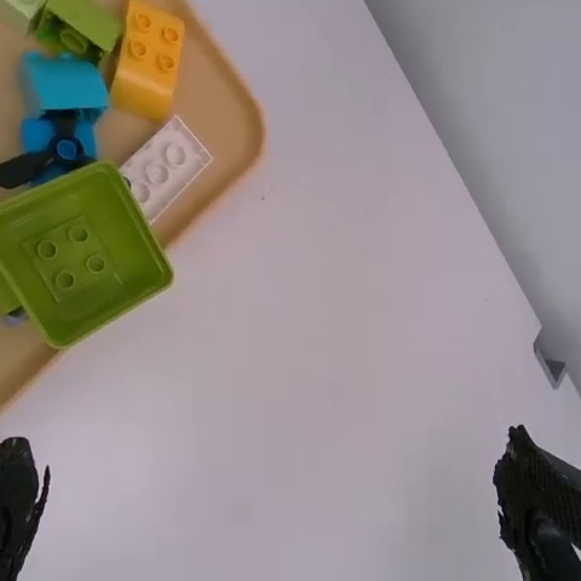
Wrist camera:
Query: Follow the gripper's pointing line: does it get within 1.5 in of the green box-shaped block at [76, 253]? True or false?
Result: False
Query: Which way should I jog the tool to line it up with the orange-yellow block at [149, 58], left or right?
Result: Going by the photo, left.
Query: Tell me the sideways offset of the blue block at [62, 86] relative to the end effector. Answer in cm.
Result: Estimate: 9.4 cm left.
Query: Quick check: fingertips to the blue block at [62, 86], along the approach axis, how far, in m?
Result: About 0.171 m.
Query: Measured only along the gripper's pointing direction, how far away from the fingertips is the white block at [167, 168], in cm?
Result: About 19.9 cm.
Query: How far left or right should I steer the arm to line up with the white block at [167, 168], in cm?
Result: About 5.4 cm left.
